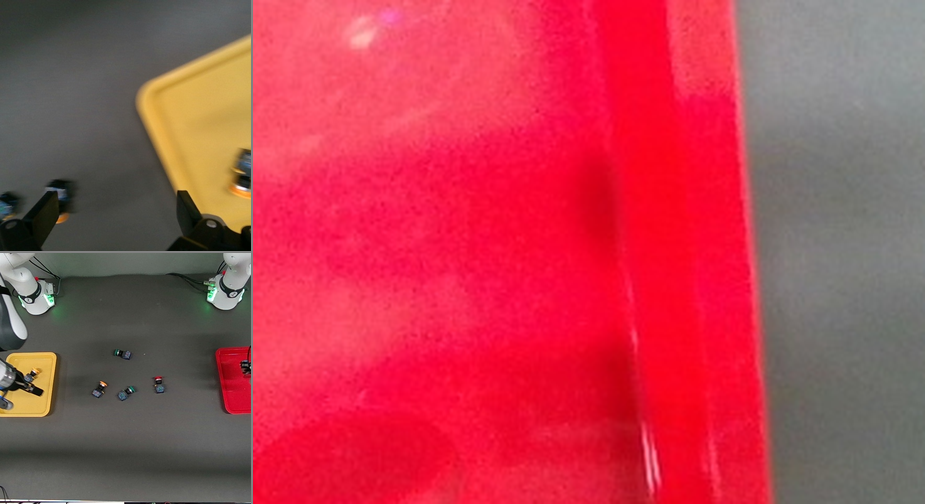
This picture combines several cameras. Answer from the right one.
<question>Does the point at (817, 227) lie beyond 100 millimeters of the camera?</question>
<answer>yes</answer>
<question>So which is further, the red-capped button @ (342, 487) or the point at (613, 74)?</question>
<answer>Farther: the point at (613, 74)</answer>
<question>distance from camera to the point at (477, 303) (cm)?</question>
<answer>24.5 centimeters from the camera.</answer>
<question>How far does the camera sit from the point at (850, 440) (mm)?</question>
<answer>It's about 278 millimeters away.</answer>
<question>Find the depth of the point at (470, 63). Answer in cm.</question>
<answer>Its depth is about 22.9 centimeters.</answer>
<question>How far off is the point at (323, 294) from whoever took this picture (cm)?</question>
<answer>23.7 centimeters, roughly.</answer>
